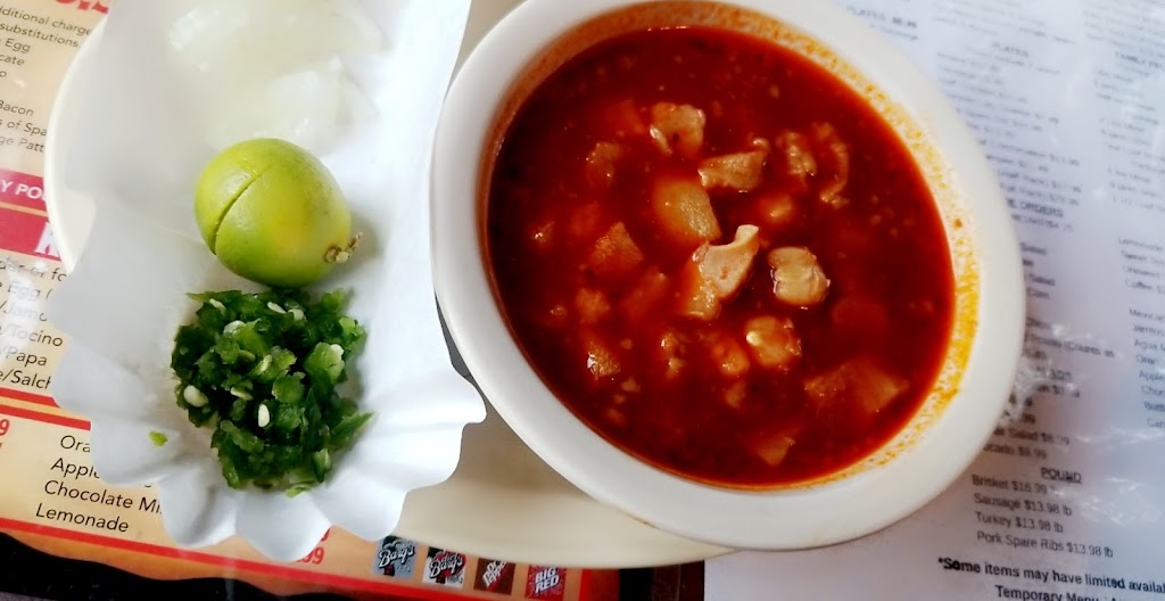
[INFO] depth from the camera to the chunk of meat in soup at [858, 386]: 10.2 inches.
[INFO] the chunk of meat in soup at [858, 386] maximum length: 1.0 inches.
